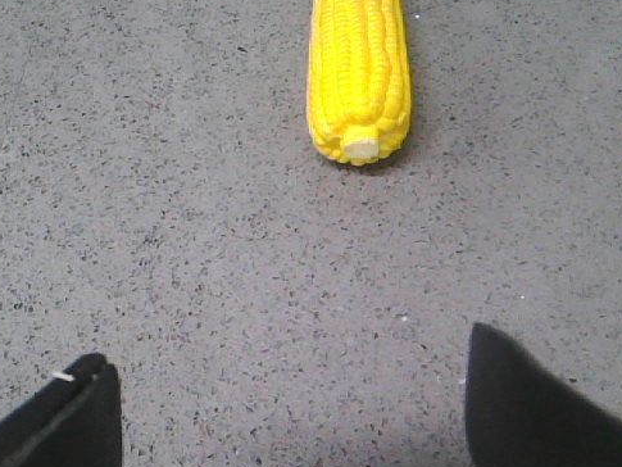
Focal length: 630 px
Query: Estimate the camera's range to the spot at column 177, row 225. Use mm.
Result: 301 millimetres
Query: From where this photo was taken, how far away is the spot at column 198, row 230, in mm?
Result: 300 millimetres
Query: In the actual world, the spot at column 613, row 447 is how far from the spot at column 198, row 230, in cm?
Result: 23.9 centimetres
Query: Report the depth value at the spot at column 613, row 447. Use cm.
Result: 8.0 centimetres
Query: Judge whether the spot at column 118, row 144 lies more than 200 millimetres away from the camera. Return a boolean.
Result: True
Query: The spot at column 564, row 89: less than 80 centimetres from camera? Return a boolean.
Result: True
